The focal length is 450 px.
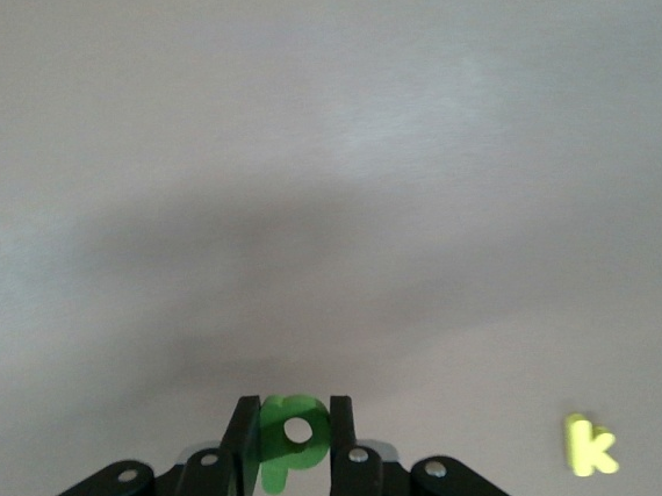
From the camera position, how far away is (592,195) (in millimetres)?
223

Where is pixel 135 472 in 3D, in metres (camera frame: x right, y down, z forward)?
(-0.048, 0.055, 0.107)

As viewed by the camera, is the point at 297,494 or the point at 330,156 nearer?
the point at 330,156

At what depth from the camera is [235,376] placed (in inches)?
9.15

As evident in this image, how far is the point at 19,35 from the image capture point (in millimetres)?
202

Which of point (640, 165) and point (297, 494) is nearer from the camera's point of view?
point (640, 165)

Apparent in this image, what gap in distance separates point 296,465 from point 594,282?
176 mm

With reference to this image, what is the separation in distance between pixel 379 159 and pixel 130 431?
7.58 inches

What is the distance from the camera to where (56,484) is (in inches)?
9.41

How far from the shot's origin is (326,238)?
222 millimetres

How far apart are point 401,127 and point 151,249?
0.135 metres

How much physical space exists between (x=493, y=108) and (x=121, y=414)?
0.801 feet

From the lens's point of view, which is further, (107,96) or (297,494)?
(297,494)

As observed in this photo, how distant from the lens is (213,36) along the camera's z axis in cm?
20.5

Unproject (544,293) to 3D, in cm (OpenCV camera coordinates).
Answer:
(10.9, 2.3, 23.0)

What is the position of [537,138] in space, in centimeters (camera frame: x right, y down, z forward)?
(9.9, -5.3, 21.8)

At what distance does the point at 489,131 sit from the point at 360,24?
0.257 feet

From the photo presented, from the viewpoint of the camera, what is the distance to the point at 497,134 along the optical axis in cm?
21.7

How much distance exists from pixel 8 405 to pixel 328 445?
0.190 m

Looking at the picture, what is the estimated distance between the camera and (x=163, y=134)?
212 mm

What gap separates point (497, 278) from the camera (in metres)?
0.228
